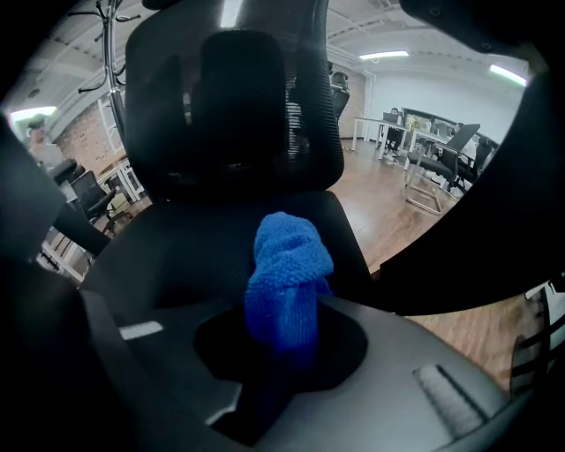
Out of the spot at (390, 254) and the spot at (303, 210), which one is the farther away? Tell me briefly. The spot at (390, 254) is the more distant one.
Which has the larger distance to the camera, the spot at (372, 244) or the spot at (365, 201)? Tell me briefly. The more distant is the spot at (365, 201).
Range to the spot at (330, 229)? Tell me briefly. Around 0.181 m.
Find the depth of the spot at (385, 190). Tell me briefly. About 1.309 m.
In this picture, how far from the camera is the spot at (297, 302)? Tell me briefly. The camera is 0.070 m from the spot at (297, 302).
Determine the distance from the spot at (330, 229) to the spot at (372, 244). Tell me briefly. It's about 0.805 m.
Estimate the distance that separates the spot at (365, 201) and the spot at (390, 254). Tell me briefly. ~0.611 m
